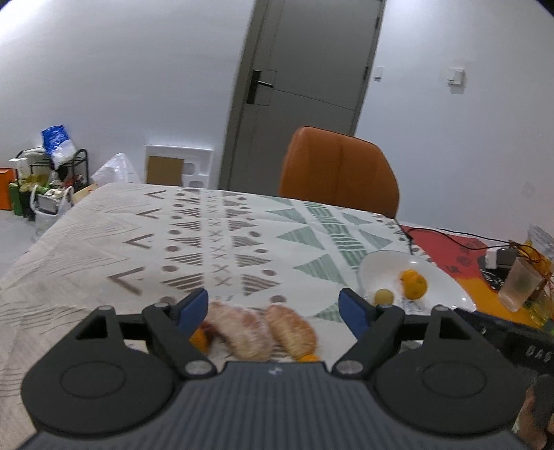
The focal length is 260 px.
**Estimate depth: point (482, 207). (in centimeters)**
76.7 centimeters

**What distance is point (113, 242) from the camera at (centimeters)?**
31.4 centimeters

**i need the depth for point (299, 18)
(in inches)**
50.2 inches

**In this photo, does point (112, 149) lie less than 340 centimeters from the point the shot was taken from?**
Yes

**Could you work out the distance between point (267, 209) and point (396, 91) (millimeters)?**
1351 millimeters

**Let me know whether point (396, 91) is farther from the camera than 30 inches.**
Yes

